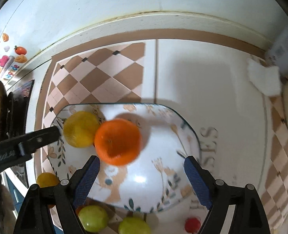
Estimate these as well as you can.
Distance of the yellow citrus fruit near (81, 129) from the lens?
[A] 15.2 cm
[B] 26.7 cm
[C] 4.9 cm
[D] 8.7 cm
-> [A] 15.2 cm
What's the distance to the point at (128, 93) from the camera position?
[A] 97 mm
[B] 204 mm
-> [B] 204 mm
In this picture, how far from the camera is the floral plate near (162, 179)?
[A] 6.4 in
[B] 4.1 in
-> [A] 6.4 in
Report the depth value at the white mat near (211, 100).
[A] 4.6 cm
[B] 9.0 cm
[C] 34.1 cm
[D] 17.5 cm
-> [D] 17.5 cm
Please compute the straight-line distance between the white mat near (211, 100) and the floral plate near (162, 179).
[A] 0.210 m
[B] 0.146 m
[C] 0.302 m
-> [B] 0.146 m
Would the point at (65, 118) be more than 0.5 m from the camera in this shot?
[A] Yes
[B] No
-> [B] No
